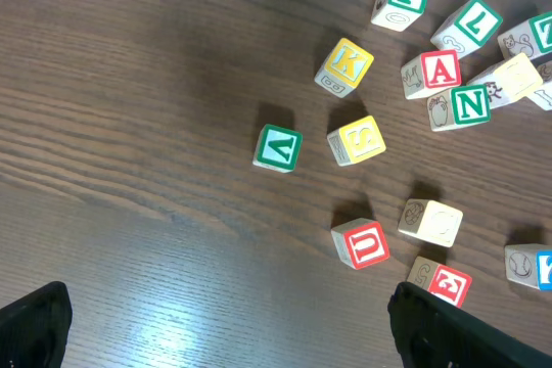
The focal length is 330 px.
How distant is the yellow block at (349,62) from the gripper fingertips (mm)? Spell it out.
two hundred thirty-one millimetres
